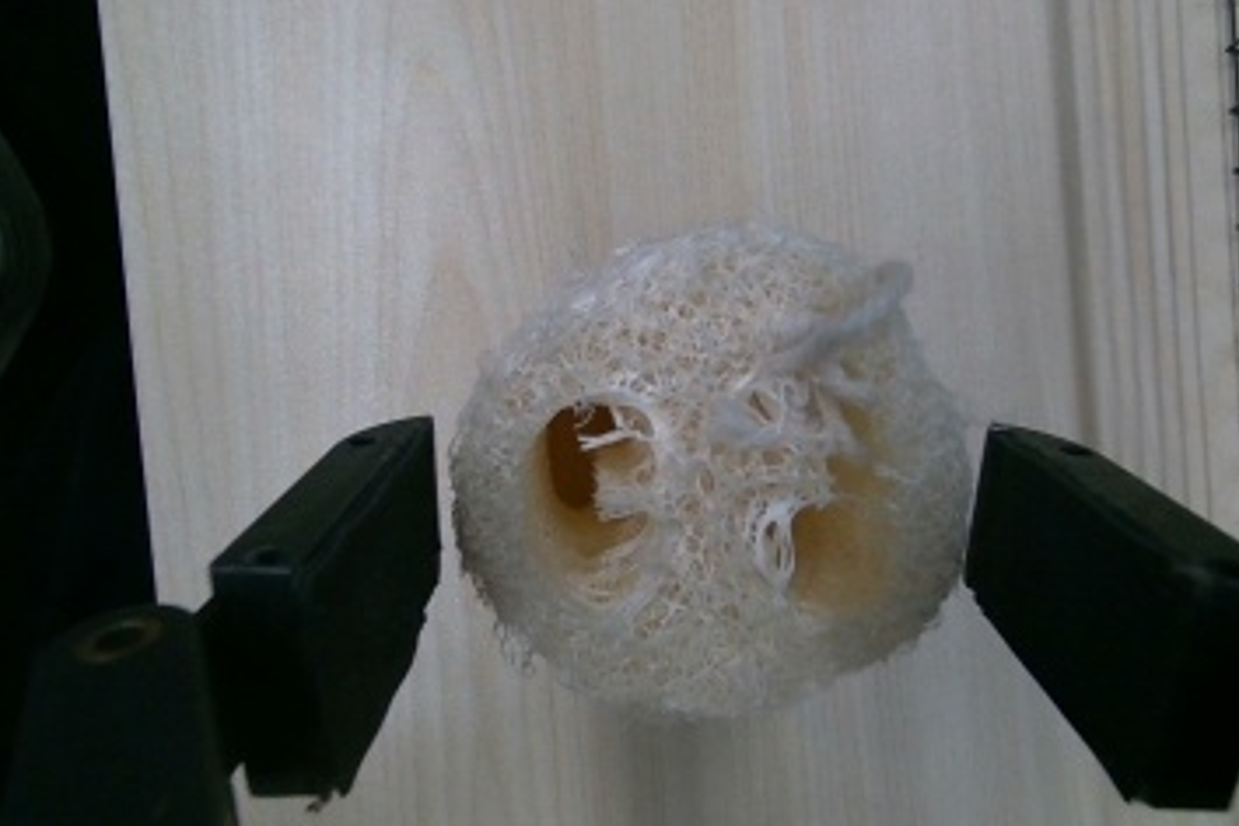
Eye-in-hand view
I'd like the distance from the camera to the loofah sponge. In mm, please. No need to be exact. Number only.
89
What does the loofah sponge measure across, in mm? No need to be exact. Number only.
60
